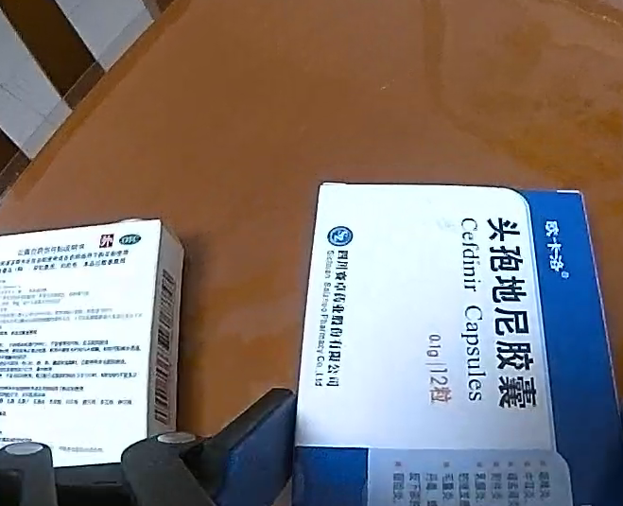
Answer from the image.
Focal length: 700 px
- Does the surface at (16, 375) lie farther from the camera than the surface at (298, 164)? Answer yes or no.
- no
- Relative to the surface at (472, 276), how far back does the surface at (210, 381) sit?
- Roughly 52 mm.
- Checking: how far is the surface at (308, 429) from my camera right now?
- Around 130 mm.
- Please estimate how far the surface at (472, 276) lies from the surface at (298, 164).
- Best guess: 92 mm.
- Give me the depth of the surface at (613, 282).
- Estimated at 184 mm.
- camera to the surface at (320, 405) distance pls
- 133 mm from the camera.
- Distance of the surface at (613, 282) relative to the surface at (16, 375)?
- I get 169 mm.
